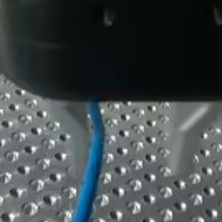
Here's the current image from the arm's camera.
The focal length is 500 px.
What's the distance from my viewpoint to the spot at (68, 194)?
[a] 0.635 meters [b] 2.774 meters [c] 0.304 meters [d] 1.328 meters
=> [c]
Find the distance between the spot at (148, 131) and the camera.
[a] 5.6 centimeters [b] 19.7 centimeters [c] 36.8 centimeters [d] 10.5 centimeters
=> [c]
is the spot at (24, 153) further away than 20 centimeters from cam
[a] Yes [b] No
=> [a]
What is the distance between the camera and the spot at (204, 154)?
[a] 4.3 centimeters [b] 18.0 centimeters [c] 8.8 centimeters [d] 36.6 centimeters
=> [d]
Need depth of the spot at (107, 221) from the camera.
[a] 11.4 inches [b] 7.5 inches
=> [a]
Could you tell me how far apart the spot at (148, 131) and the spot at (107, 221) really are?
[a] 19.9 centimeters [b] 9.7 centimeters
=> [b]
